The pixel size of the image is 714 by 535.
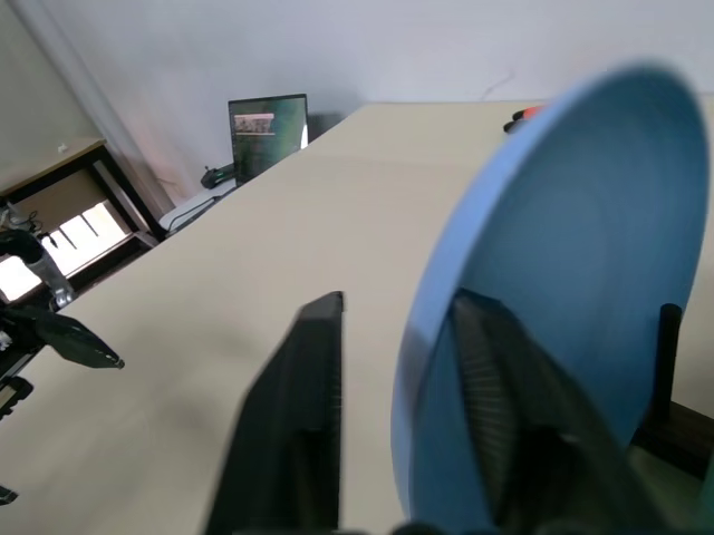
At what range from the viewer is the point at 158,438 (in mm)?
351

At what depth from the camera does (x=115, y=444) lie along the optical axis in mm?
361

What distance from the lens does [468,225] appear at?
9.0 cm

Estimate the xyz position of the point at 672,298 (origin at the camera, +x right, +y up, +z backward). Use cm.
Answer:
(13.6, -1.3, -18.4)

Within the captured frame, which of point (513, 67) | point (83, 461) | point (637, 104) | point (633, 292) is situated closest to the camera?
point (637, 104)

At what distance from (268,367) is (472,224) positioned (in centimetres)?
4.9

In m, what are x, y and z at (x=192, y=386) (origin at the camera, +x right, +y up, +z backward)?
(-0.140, -0.105, -0.387)

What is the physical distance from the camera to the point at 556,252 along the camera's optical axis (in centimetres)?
14.3

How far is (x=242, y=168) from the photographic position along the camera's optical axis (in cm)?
113.3

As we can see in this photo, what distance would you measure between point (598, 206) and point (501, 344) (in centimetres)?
10.1

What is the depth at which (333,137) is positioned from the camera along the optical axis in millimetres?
760

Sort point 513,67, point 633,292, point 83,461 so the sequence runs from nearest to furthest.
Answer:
1. point 633,292
2. point 83,461
3. point 513,67

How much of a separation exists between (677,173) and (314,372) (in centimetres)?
16.0

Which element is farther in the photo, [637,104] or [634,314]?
[634,314]

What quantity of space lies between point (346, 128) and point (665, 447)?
667 millimetres

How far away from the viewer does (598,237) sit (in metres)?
0.155

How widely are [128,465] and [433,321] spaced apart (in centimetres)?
34.5

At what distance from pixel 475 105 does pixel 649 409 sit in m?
0.537

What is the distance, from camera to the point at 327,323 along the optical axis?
0.268ft

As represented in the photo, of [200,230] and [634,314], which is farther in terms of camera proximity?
[200,230]

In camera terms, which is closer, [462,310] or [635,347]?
[462,310]

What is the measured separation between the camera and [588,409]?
6.6cm

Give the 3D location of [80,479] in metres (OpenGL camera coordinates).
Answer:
(-0.213, -0.167, -0.344)
